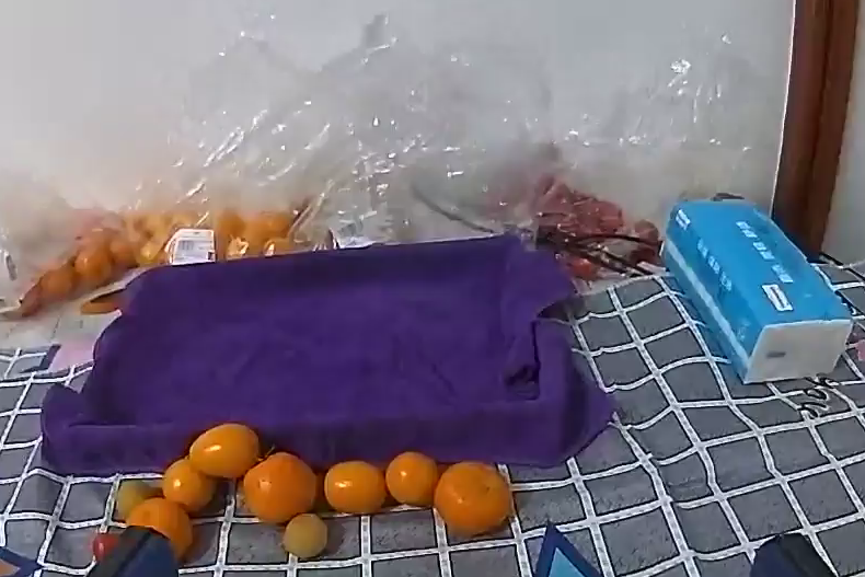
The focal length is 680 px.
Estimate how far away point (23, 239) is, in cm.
49.8
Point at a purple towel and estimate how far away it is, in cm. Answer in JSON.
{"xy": [381, 350], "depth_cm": 49.9}
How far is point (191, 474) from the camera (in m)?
0.376
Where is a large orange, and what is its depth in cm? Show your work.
Location: (472, 498)
Edge pixels: (433, 498), (511, 498)
Size in pixels = 511 - 433 = 78 px
True size ~ 4.3 cm
Distance from the camera = focal length * true size / size in pixels = 680 * 4.3 / 78 = 37.5 cm
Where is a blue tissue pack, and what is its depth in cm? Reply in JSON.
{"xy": [764, 306], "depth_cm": 42.4}
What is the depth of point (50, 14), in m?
0.529
